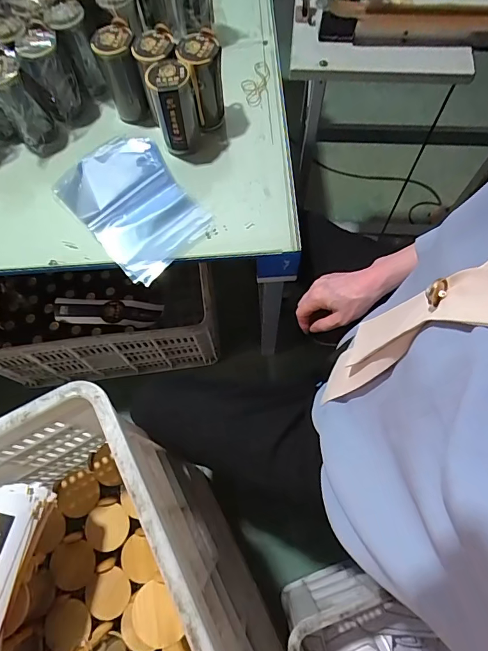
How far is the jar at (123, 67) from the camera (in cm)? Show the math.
Endpoints: (107, 24), (140, 124)
Physical span ~ 18.9 cm
Span in pixels = sqrt((140 - 107)**2 + (124 - 24)**2) = 105 px
Focal length ~ 410 px
Distance = focal length * physical span / span in pixels = 410 * 18.9 / 105 = 73.8 cm
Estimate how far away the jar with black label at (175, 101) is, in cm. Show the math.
Endpoints: (161, 60), (190, 153)
Physical span ~ 16.5 cm
Span in pixels = sqrt((190 - 161)**2 + (153 - 60)**2) = 97 px
Distance = focal length * physical span / span in pixels = 410 * 16.5 / 97 = 69.7 cm
